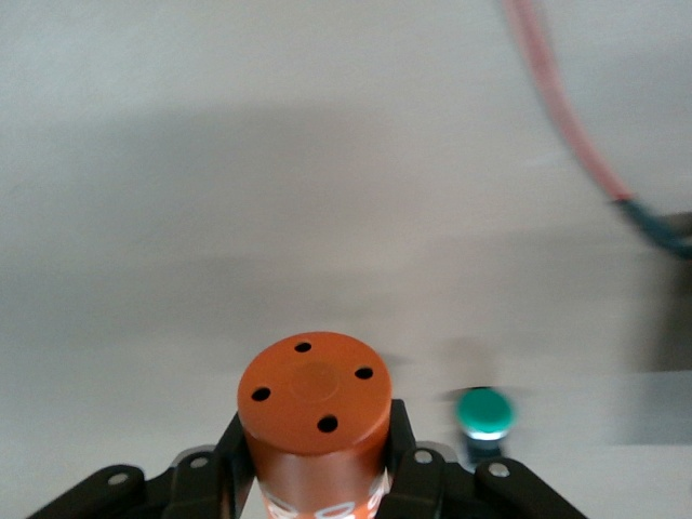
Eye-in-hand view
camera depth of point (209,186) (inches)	10.0
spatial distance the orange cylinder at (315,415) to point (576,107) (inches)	8.3
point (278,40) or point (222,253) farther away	point (222,253)
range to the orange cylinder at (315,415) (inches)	4.6
